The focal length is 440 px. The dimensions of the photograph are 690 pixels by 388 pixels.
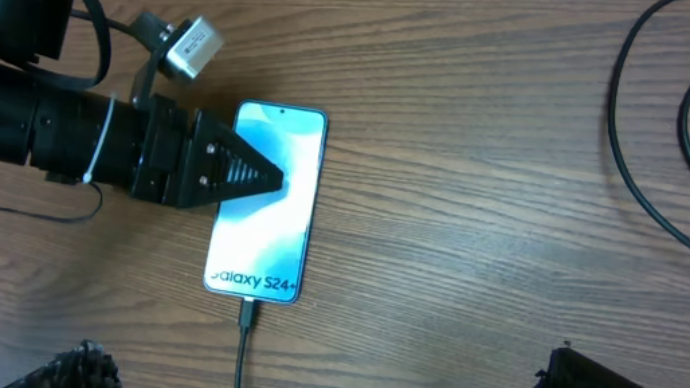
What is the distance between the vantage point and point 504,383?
29.5 centimetres

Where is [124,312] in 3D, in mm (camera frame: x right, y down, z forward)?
(-200, 107, 385)

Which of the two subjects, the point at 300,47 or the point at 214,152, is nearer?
the point at 214,152

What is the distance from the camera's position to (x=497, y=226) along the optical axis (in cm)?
31.6

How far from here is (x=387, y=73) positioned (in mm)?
364

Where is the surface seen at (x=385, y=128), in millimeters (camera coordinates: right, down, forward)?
(33, -53, 354)

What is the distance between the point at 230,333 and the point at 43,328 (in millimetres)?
204

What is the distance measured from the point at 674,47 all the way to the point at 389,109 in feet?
0.664

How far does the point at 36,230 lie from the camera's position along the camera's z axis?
431 millimetres

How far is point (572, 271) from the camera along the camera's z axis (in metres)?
0.298

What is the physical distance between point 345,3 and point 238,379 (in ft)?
1.084

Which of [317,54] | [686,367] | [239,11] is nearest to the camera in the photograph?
[686,367]

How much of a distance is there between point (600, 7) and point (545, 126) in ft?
0.327

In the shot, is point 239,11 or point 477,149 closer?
point 477,149

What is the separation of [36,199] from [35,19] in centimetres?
27.4

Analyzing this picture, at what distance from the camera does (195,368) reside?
1.169 feet

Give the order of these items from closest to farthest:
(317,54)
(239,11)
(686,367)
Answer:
(686,367), (317,54), (239,11)

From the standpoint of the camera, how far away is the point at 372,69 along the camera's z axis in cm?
36.8

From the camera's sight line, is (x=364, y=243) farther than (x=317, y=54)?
No

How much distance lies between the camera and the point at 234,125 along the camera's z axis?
0.369 m

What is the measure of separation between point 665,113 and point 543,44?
0.315ft

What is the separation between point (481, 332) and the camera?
0.305 meters

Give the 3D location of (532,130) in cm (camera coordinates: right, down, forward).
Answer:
(13.8, -4.6, 32.4)
